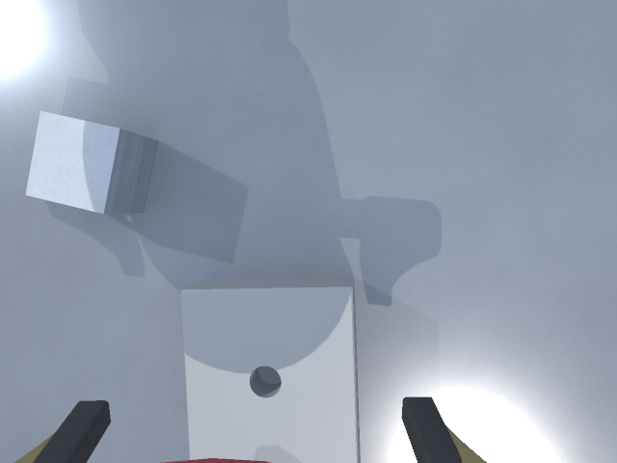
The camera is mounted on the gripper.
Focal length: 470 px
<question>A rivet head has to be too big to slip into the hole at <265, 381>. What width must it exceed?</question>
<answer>approx. 1.0cm</answer>
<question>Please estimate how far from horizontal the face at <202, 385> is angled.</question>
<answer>approx. 0°</answer>
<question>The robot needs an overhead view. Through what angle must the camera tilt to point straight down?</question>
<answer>approx. 8°</answer>
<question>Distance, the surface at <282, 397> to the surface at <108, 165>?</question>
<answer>approx. 9.1cm</answer>
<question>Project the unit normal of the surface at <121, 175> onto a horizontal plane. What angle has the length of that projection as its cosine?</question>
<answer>approx. 0°</answer>
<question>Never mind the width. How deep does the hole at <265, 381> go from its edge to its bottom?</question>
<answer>approx. 1.2cm</answer>
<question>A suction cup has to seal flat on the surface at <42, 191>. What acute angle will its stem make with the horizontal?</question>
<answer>approx. 90°</answer>
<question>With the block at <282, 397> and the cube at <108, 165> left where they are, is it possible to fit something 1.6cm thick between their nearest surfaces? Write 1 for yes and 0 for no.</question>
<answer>1</answer>
